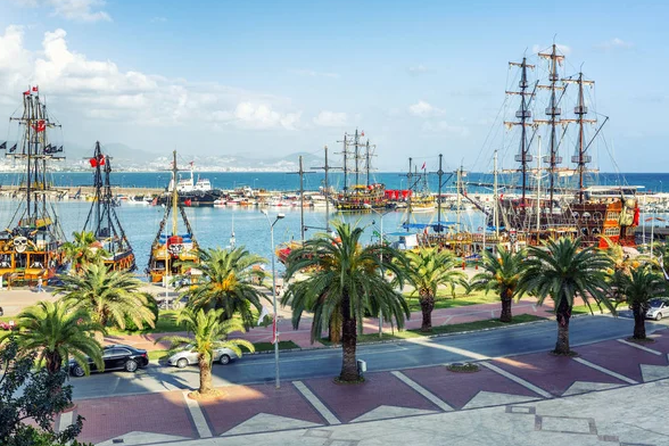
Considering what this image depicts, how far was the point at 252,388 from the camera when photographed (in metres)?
28.4

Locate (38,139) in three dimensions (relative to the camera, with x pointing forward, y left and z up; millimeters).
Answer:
(70873, 32125, 9059)

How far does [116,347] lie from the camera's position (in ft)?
102

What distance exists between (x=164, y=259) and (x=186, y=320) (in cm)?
3714

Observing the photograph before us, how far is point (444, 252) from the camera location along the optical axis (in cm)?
4037

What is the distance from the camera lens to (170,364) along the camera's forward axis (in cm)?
3214

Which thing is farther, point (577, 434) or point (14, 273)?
point (14, 273)

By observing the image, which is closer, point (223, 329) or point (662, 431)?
point (662, 431)

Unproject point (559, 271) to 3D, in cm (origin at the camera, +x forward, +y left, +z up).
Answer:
(3373, -1156, -249)

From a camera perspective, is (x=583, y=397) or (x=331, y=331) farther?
(x=331, y=331)

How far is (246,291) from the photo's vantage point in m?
34.3

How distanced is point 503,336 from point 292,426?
18455mm

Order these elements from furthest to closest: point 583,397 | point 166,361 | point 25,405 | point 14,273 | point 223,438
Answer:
1. point 14,273
2. point 166,361
3. point 583,397
4. point 223,438
5. point 25,405

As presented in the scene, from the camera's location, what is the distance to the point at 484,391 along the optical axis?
1101 inches

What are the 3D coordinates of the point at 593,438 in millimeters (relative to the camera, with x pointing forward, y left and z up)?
(22778, -8983, -7484)

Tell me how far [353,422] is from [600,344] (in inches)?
725

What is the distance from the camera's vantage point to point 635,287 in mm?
36252

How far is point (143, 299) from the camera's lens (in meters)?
35.3

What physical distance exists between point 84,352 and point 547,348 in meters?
23.4

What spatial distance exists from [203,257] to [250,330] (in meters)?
6.79

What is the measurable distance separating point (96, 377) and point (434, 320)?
2164cm

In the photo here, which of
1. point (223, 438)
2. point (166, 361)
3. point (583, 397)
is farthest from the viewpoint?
point (166, 361)

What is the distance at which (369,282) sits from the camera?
28.8 m
